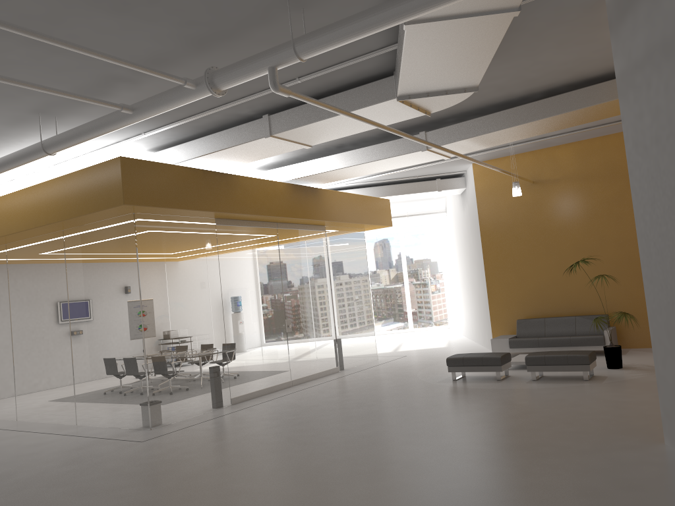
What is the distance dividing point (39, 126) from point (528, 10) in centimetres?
617

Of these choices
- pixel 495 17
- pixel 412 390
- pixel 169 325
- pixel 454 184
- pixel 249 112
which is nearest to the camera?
pixel 495 17

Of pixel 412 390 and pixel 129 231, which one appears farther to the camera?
pixel 412 390

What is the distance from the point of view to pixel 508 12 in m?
5.19

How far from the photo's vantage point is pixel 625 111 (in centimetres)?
576

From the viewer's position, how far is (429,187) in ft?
49.8

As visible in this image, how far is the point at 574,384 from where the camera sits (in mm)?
8973

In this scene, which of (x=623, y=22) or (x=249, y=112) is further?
(x=249, y=112)

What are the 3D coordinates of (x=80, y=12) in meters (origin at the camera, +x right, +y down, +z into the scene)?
(-2.31, -2.16, 5.26)

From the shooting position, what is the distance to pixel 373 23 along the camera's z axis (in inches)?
194

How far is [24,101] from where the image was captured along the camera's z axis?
7.22 meters

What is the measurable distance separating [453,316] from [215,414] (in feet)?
40.5

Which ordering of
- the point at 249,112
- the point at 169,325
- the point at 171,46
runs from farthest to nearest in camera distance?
1. the point at 169,325
2. the point at 249,112
3. the point at 171,46

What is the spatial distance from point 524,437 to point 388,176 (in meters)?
9.16

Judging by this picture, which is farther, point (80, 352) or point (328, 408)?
point (80, 352)

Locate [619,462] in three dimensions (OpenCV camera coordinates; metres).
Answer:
(2.54, 1.88, 5.26)

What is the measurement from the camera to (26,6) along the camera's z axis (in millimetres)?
5073

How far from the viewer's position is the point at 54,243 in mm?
10082

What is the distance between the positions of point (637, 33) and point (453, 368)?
6508mm

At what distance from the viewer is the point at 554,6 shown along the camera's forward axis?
6.09 meters

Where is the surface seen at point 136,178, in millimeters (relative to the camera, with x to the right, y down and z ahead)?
(-2899, -1071, 8444)

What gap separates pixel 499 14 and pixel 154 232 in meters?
6.17

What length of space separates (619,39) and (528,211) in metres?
7.80
